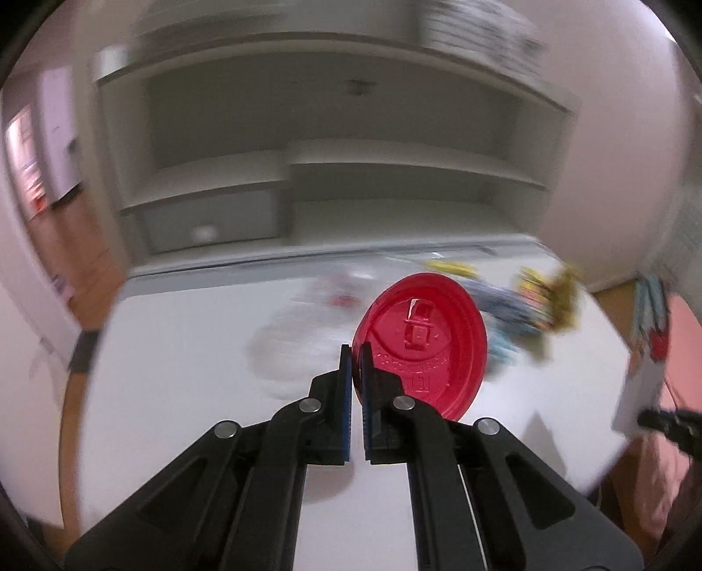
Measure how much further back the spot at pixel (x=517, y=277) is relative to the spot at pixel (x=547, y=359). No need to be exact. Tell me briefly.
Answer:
Approximately 11 cm.
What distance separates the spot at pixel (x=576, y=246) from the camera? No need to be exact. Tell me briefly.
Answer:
Somewhere near 90 cm.
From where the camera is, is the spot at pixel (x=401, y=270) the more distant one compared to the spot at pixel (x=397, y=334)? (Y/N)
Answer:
Y
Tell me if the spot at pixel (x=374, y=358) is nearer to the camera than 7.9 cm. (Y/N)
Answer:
N
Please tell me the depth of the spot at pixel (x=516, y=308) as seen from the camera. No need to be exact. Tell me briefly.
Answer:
27 cm from the camera.
